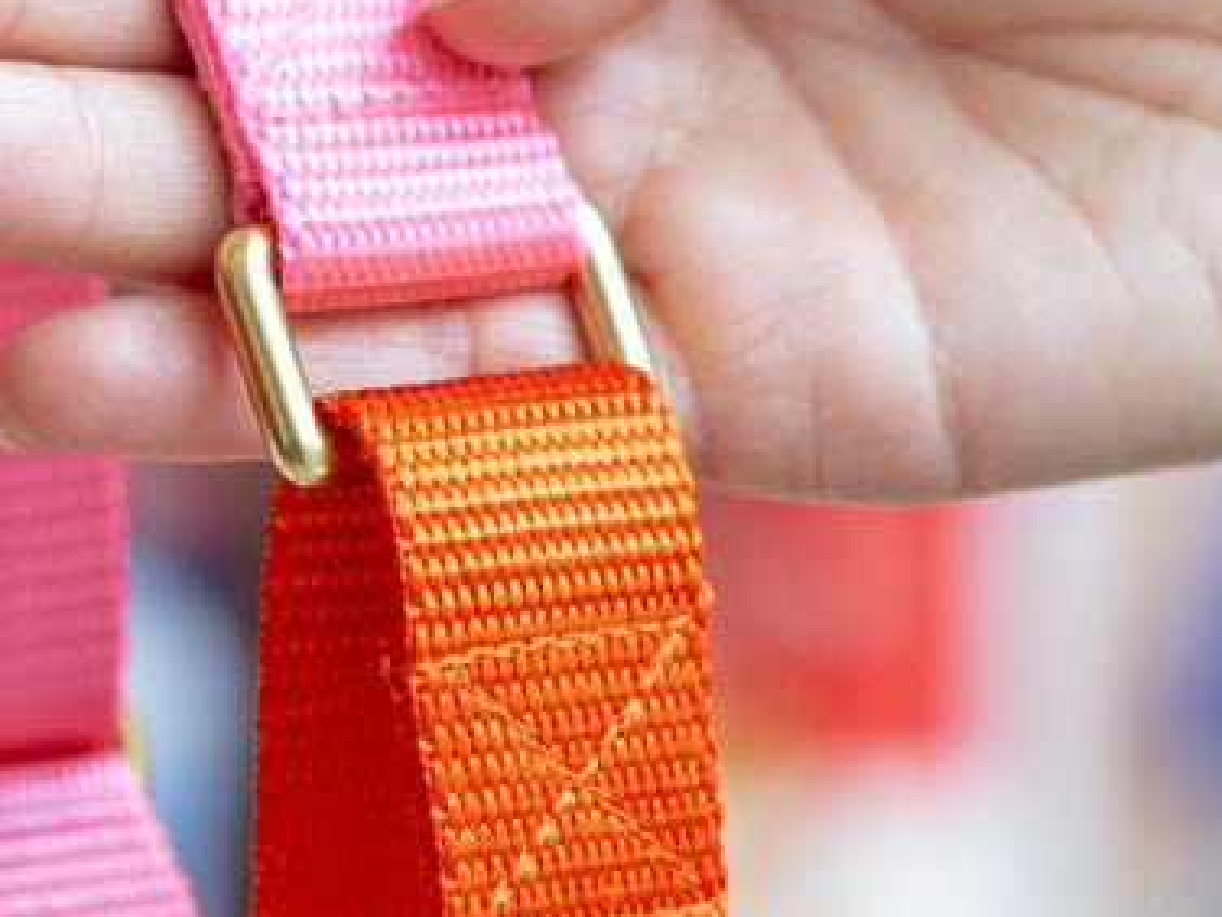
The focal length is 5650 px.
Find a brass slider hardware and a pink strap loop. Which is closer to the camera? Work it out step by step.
Brass slider hardware: pixel (284, 352), depth: about 44.4 cm
Pink strap loop: pixel (63, 824), depth: about 50.0 cm
Depths: 44.4 < 50.0
Closer: brass slider hardware
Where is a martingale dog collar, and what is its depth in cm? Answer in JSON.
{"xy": [424, 856], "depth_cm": 43.9}
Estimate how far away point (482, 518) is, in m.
0.433
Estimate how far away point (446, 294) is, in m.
0.462
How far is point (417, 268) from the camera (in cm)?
45.6
